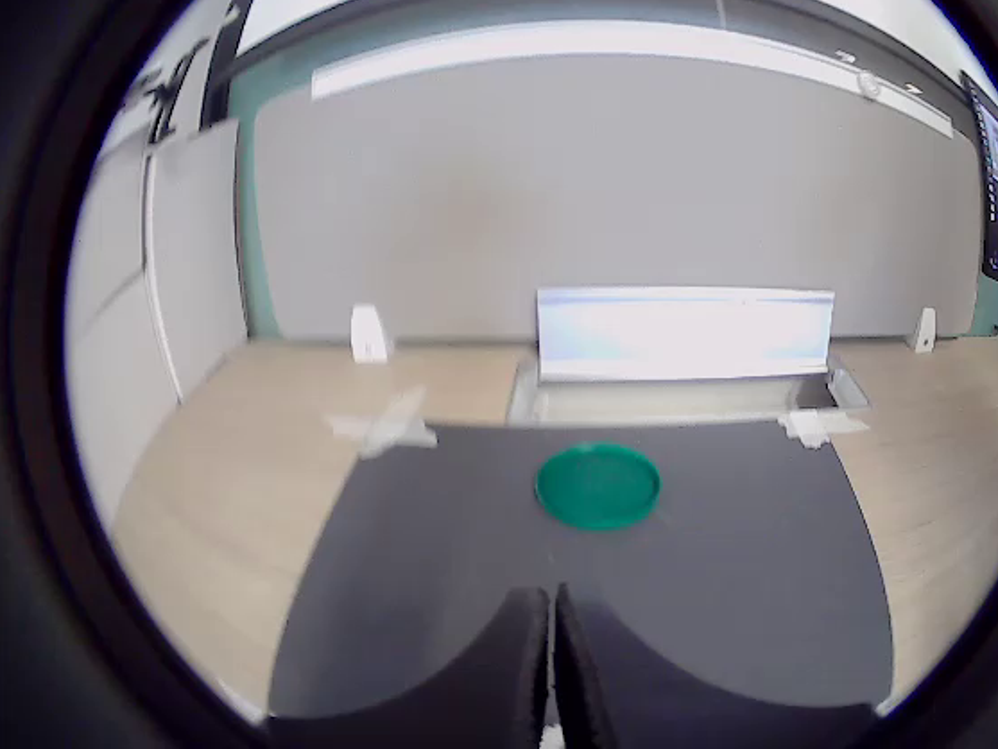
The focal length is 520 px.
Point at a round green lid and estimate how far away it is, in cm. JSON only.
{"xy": [601, 488], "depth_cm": 34.4}
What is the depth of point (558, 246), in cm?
48.2
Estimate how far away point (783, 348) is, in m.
0.499
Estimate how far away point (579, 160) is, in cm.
44.3
